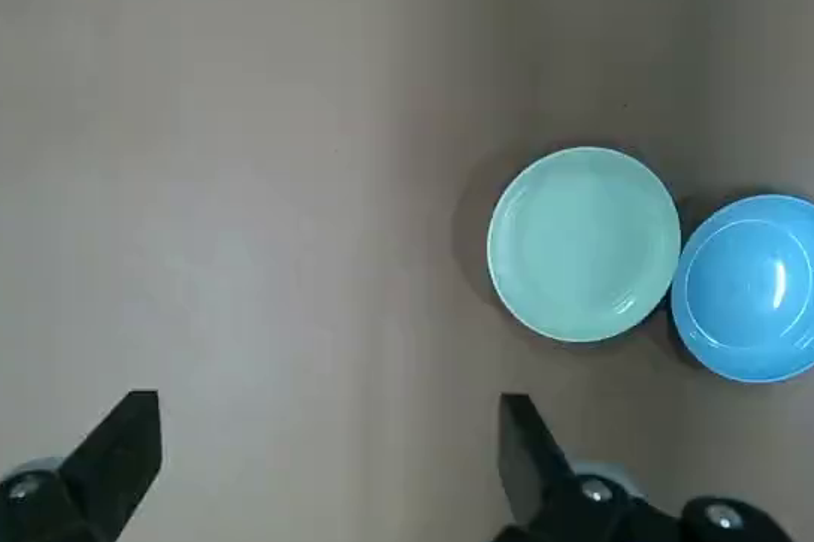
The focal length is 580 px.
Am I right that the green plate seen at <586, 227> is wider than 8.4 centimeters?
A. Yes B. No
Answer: A.
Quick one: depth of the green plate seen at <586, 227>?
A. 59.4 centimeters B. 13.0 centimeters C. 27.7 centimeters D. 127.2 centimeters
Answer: A.
